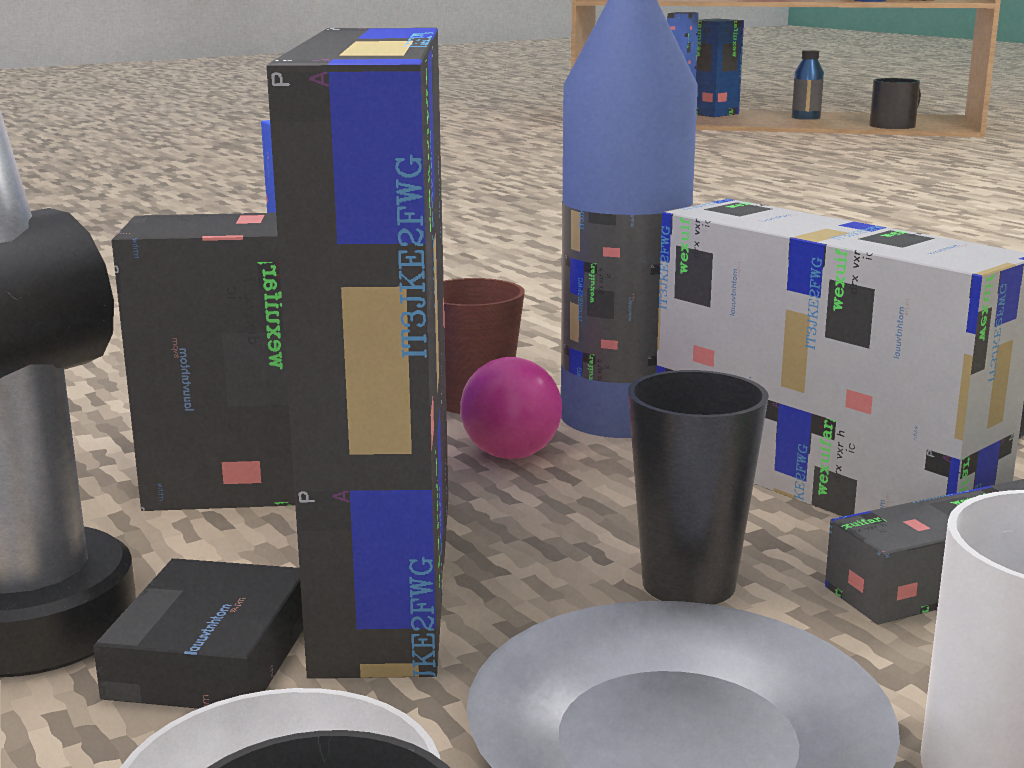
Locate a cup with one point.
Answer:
[694,479]

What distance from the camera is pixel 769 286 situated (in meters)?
0.76

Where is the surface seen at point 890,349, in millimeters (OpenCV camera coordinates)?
(209, -19, 709)

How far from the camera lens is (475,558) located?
71.2cm

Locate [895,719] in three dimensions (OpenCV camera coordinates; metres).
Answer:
(0.159, 0.139, 0.531)

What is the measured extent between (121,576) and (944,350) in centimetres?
43.9

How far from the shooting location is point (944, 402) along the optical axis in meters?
0.69

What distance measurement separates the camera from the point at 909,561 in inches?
25.04

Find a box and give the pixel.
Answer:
[201, 634]

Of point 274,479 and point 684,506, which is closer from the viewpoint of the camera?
point 684,506

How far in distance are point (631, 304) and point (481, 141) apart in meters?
1.34

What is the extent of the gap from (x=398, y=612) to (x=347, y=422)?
3.74 inches

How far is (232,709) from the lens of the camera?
52.1 cm

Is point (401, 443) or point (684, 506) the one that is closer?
point (401, 443)

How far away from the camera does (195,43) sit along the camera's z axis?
141.72 inches

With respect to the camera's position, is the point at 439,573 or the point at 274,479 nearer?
the point at 439,573

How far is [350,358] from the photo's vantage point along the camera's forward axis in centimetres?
54.5

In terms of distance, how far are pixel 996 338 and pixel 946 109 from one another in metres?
1.97

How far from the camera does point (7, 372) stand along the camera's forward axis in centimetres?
57.1
